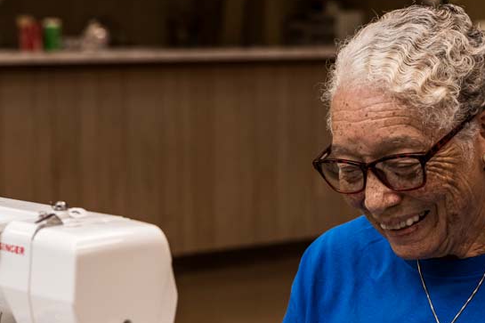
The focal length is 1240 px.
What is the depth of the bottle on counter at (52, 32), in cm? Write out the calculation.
Opposite edges: (52, 17), (52, 50)
Real size ≈ 16.1 cm
Size in the image = 50 - 17 = 33 px
Depth = focal length × real size / size in the image = 1240 × 16.1 / 33 = 605.0 cm
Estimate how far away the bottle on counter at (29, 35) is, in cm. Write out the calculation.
Opposite edges: (29, 15), (29, 51)
Real size ≈ 17.6 cm
Size in the image = 51 - 15 = 36 px
Depth = focal length × real size / size in the image = 1240 × 17.6 / 36 = 606.2 cm
